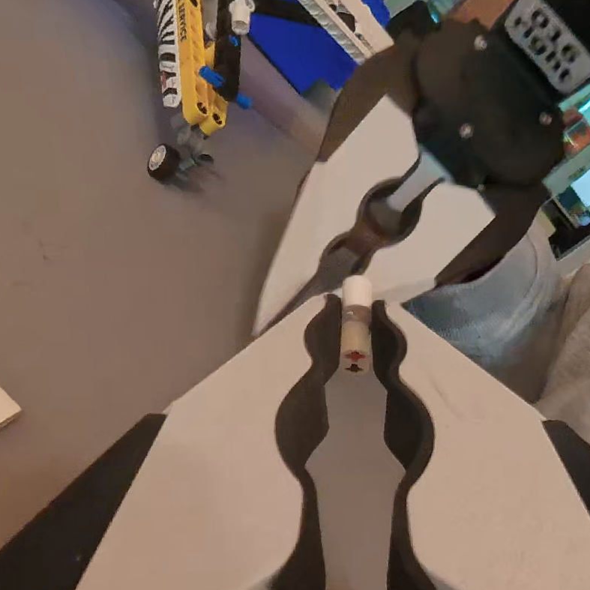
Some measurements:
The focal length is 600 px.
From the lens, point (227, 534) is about 74 mm away.
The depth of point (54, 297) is 188 mm.
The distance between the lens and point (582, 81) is 233 mm.
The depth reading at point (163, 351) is 206 mm.
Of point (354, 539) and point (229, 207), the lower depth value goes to point (354, 539).
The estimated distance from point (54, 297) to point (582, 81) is 206 mm.
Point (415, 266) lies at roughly 218 mm from the camera.
